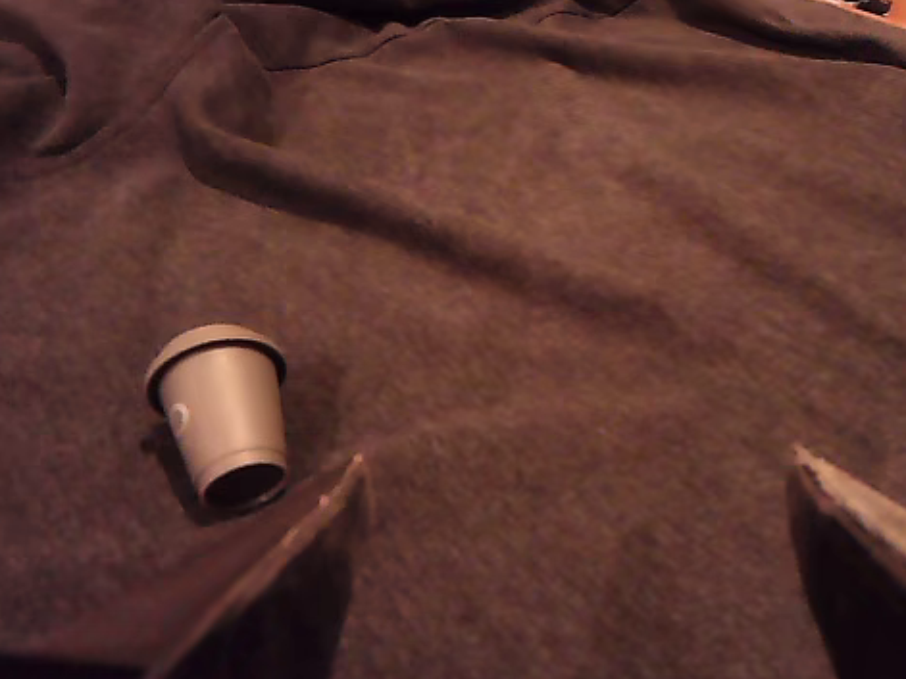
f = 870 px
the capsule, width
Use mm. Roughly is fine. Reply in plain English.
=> About 29 millimeters, judging by the image.
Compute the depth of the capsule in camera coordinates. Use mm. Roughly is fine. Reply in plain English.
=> I'd say 219 millimeters.
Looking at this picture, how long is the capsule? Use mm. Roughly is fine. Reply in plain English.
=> About 48 millimeters, I think.
